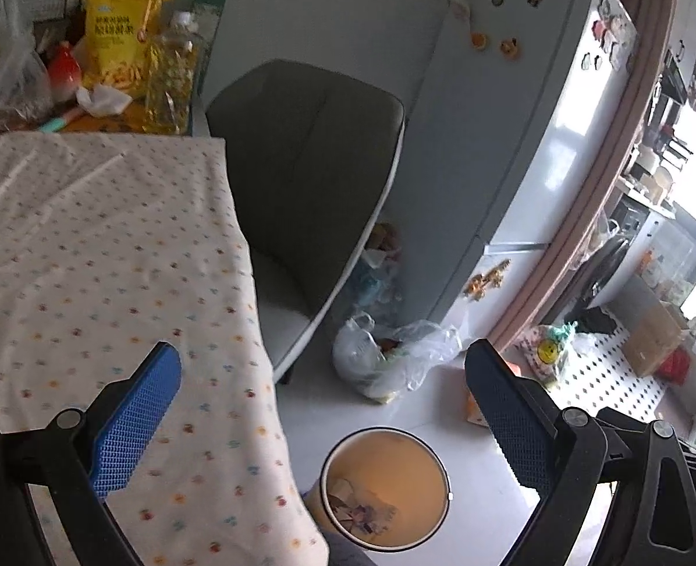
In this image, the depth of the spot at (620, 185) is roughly 119.3 cm.
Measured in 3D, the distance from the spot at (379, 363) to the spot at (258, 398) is 86.7 cm.
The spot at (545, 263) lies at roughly 120.9 cm from the camera.
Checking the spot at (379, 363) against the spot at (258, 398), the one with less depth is the spot at (258, 398).
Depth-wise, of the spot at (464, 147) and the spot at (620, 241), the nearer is the spot at (464, 147).
